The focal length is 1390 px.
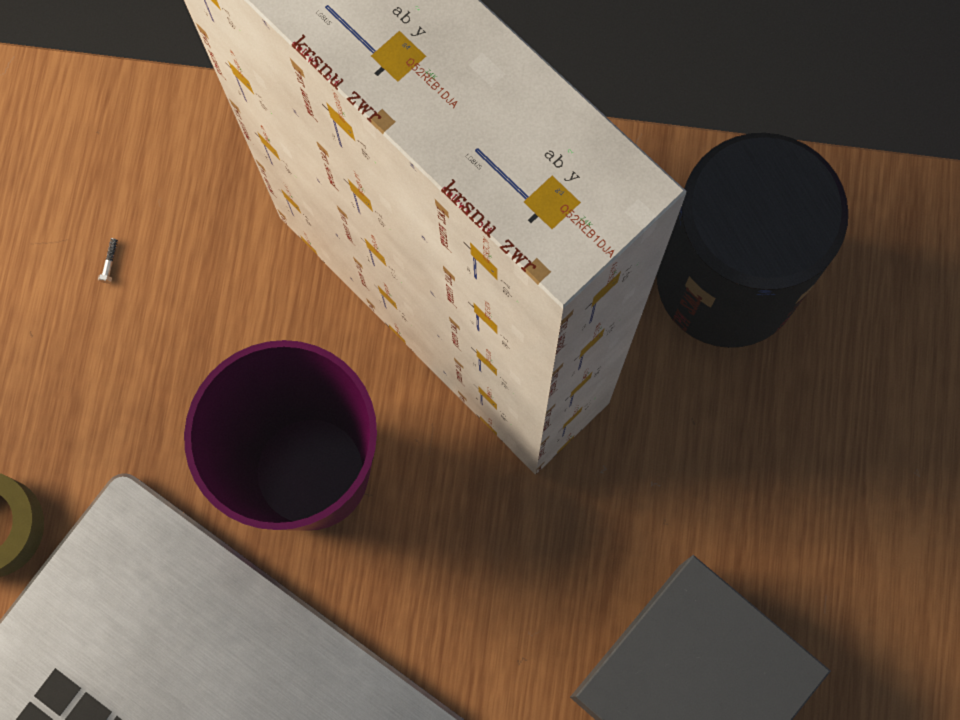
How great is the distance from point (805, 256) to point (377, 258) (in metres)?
0.187

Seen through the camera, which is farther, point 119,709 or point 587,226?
point 119,709

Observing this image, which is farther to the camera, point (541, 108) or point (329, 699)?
point (329, 699)

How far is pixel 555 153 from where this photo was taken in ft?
1.381

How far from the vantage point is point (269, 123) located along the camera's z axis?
55.7 cm

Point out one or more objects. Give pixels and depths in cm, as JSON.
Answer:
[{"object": "box", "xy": [454, 194], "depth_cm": 41.8}, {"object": "bolt", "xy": [108, 262], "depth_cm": 72.5}]

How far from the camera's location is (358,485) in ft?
1.957

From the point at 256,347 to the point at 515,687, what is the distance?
21.0cm

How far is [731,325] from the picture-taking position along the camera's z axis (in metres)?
0.671

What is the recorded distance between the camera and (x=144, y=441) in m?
0.706

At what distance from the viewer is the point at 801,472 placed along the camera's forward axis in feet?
2.292

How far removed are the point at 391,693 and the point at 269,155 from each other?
259mm

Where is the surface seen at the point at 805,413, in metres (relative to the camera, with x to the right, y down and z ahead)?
(0.165, 0.027, 0.706)

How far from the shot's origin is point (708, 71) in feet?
4.990

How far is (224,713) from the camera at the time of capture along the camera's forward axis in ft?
2.171

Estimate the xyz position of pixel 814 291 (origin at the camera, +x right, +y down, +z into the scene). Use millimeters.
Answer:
(173, -35, 721)

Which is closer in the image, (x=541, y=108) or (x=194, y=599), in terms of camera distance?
(x=541, y=108)

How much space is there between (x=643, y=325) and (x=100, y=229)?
0.289 metres
